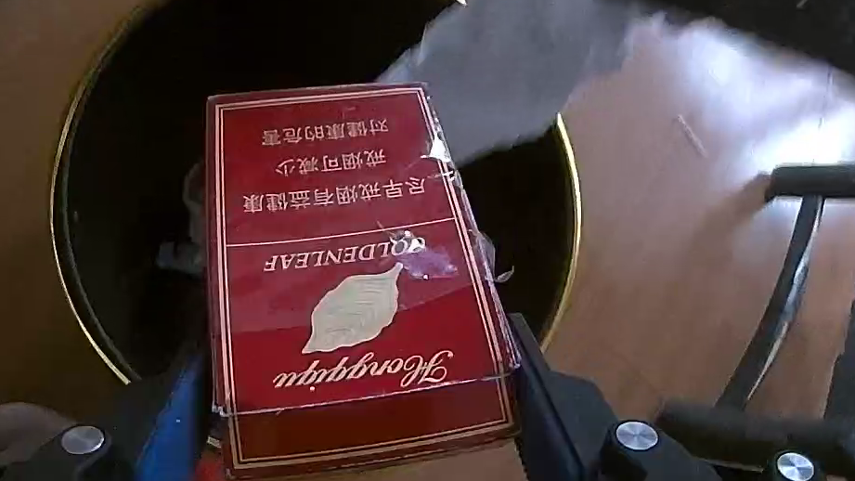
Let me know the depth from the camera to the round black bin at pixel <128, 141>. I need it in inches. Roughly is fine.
11in

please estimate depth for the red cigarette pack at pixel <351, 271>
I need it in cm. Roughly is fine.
11cm

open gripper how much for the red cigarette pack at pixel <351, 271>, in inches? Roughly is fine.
2in

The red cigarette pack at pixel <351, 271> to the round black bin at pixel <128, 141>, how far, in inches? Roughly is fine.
9in

